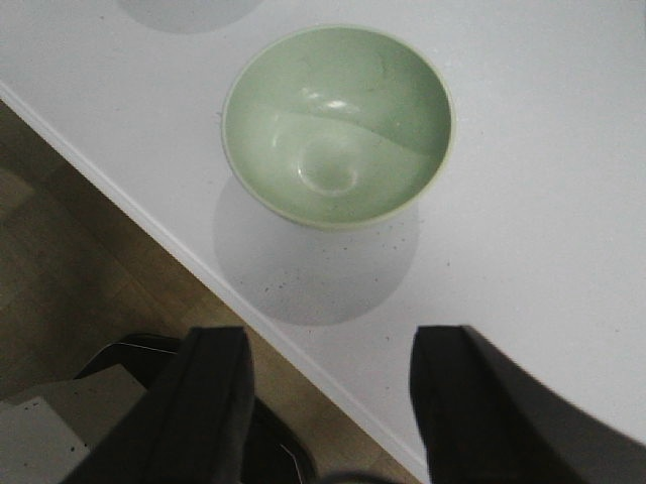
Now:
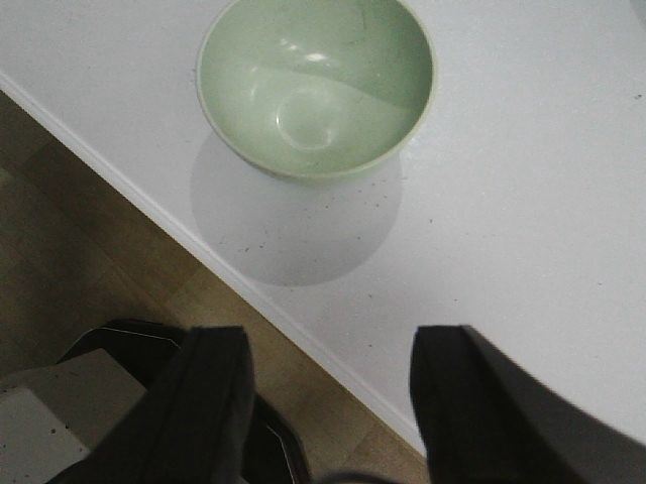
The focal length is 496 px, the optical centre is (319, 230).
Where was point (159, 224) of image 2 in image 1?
[183, 263]
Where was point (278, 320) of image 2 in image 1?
[296, 360]
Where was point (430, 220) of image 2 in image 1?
[446, 263]
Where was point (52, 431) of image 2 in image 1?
[72, 448]
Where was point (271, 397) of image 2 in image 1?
[284, 415]
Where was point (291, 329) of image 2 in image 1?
[308, 369]
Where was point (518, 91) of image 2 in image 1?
[534, 135]
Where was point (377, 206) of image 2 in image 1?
[394, 248]
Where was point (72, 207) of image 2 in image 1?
[93, 221]
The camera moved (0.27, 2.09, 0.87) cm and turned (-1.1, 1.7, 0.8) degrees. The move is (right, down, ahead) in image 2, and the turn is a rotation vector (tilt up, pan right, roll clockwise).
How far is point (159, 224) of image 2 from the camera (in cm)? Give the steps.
Same point in image 1: (183, 263)
Lens distortion: small
With the camera's turn undone = (183, 263) rotated by (1.1, -1.7, -0.8) degrees = (168, 256)
Shift in y = 256 - 224 = 32 px
Pixels from centre = 256 - 230 = 26 px
Depth = (focal length · move down - pixels from centre · move ahead) / shift = (496 · 2.09 - 26 · 0.87) / 32 = (1036.64 - 22.62) / 32 = 1014.02 / 32 = 31.7 cm
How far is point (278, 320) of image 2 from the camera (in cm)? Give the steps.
Same point in image 1: (296, 360)
Lens distortion: small
With the camera's turn undone = (296, 360) rotated by (1.1, -1.7, -0.8) degrees = (283, 351)
Shift in y = 351 - 320 = 31 px
Pixels from centre = 351 - 230 = 121 px
Depth = (focal length · move down - pixels from centre · move ahead) / shift = (496 · 2.09 - 121 · 0.87) / 31 = (1036.64 - 105.27) / 31 = 931.37 / 31 = 30.0 cm
